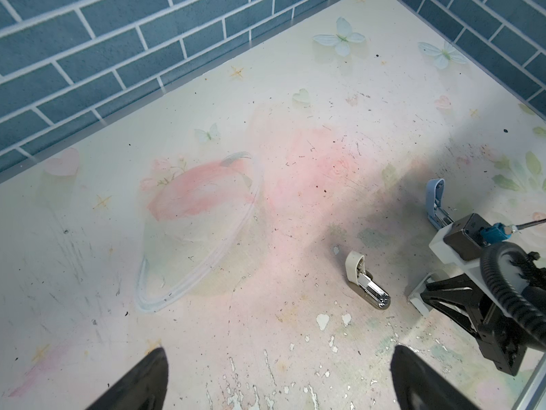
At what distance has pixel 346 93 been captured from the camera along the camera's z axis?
47.8 centimetres

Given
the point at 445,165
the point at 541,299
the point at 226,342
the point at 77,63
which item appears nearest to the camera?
the point at 541,299

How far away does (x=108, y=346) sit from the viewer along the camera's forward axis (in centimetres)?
29.2

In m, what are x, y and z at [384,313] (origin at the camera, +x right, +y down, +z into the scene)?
(0.166, 0.151, 0.325)

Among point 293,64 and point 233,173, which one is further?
point 293,64

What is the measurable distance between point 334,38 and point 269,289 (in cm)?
52.2

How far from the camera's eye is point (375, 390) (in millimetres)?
289

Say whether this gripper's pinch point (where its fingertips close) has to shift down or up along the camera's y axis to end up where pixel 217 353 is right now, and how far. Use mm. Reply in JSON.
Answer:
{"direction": "down", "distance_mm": 128}

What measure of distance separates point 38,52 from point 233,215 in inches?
12.78

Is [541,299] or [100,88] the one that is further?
[100,88]

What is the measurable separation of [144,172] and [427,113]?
542 millimetres

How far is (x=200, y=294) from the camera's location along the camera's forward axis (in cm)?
32.3

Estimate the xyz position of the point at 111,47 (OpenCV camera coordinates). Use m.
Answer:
(-0.249, -0.225, 0.380)

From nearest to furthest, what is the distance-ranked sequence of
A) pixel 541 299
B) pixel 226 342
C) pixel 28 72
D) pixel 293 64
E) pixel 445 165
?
pixel 541 299 < pixel 226 342 < pixel 28 72 < pixel 445 165 < pixel 293 64

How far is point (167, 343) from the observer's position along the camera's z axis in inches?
11.69

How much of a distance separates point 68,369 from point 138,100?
41.6cm

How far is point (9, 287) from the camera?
31.4 cm

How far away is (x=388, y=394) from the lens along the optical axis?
287mm

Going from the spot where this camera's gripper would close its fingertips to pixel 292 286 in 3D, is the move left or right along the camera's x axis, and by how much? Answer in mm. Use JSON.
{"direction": "right", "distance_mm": 29}

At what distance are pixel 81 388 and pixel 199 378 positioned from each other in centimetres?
14.4

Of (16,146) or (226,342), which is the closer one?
(226,342)

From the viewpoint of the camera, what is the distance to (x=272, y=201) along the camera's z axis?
381mm

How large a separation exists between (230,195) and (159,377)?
31.0cm

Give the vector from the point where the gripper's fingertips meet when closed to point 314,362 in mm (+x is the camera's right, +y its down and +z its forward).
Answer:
(55, 143, 207)

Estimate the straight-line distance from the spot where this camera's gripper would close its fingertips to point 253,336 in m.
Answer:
0.245

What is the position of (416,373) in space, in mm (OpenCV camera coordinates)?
(47, 52, 70)

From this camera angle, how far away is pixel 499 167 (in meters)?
0.433
